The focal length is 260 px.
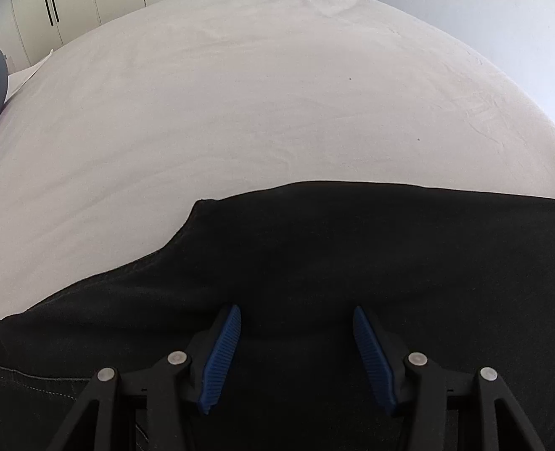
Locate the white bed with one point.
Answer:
(252, 98)

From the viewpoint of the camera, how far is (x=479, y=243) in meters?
0.137

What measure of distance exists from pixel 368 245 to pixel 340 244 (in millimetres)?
16

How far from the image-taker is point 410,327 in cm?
11.9

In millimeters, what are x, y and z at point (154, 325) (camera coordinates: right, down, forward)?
(-65, 51, 116)

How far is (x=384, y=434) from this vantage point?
91 mm

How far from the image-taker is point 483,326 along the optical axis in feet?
0.376

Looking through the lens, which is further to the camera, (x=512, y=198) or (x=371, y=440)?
(x=512, y=198)

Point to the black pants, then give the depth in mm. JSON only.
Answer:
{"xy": [379, 262], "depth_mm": 130}

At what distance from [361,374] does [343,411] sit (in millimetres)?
22

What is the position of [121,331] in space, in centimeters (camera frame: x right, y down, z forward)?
(-8.7, 5.6, 11.5)

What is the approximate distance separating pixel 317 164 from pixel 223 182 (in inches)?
2.47

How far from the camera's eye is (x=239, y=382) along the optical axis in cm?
10.8

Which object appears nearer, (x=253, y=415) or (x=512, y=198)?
(x=253, y=415)

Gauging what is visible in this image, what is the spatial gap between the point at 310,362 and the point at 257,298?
41mm

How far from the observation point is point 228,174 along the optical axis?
0.166 metres

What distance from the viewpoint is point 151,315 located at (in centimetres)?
11.7

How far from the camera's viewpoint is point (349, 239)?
13.5 centimetres

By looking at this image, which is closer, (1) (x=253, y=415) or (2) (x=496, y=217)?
(1) (x=253, y=415)
